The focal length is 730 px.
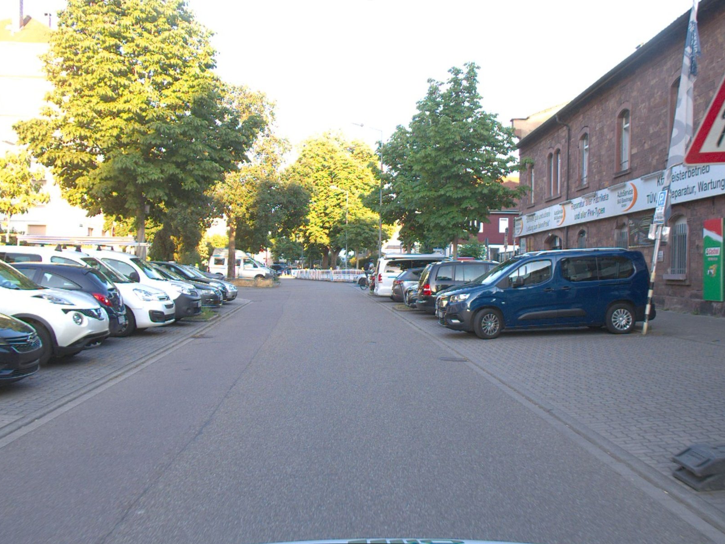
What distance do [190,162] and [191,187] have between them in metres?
0.72

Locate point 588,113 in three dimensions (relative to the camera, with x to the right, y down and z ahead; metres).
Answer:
(9.08, -6.08, 29.26)

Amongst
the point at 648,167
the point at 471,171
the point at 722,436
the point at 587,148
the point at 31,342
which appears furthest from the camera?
the point at 587,148

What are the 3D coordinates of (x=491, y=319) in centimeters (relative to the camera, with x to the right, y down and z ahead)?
(280, 99, 1588)

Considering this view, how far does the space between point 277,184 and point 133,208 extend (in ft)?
98.4

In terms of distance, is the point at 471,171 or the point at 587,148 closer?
the point at 471,171

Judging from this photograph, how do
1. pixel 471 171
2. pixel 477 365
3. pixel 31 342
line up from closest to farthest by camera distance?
pixel 31 342, pixel 477 365, pixel 471 171

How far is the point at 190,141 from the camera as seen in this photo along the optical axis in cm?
2235

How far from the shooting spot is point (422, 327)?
19490mm

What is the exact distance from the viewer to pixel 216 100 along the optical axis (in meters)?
20.8

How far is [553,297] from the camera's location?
15.9 m

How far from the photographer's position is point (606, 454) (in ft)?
21.1

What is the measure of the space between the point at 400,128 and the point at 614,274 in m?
25.0

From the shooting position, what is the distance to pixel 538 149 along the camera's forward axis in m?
37.1

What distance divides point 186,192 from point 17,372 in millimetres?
14129

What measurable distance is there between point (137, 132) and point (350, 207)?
51497 millimetres

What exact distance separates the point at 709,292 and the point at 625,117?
8529 millimetres

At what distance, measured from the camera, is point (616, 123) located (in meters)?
26.1

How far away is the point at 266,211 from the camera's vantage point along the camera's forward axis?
47.9 meters

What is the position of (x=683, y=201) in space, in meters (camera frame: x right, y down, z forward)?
(8.94, -1.86, 20.28)

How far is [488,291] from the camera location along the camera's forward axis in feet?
52.0

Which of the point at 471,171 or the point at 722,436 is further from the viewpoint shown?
the point at 471,171

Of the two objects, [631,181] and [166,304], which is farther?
[631,181]
